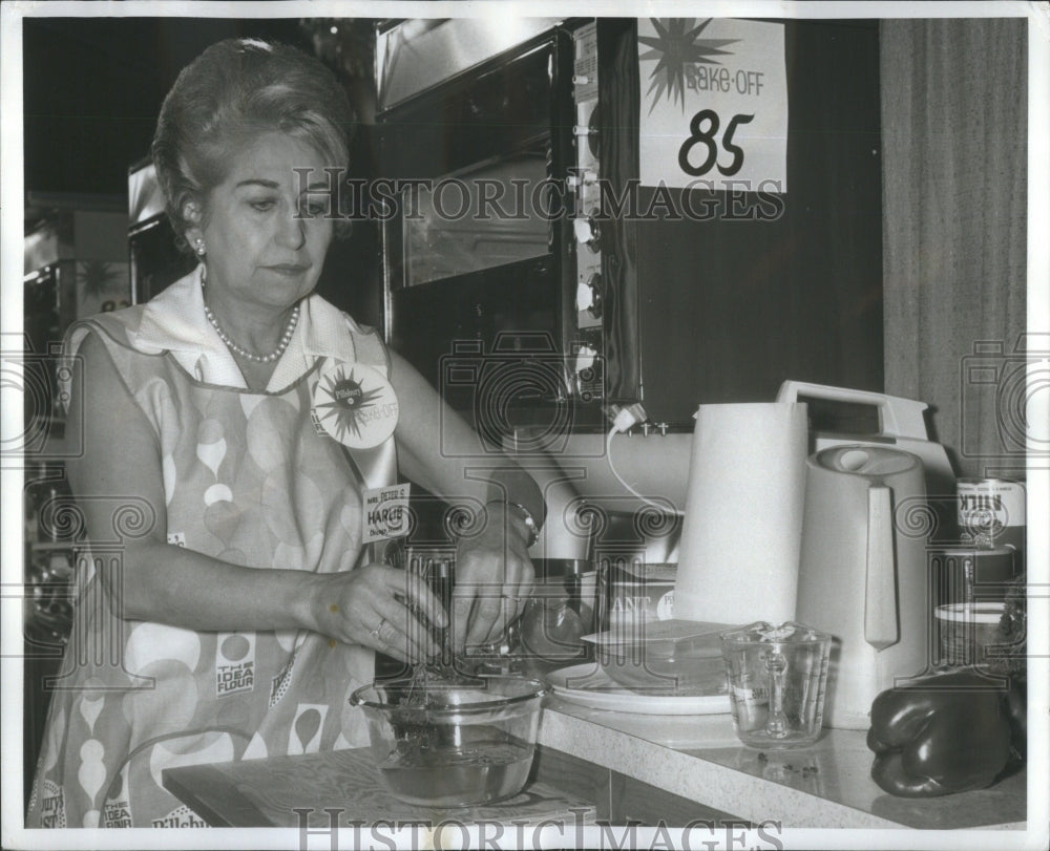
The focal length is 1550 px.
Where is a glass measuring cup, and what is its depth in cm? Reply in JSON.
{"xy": [776, 683], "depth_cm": 140.6}
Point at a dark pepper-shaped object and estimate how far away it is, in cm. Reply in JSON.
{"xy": [940, 735], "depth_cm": 128.2}
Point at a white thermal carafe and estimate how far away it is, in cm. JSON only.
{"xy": [865, 573], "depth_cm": 144.6}
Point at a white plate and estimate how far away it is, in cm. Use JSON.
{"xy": [622, 698], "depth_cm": 149.8}
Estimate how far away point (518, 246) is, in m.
1.76
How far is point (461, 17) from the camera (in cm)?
170.8
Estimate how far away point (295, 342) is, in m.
1.81
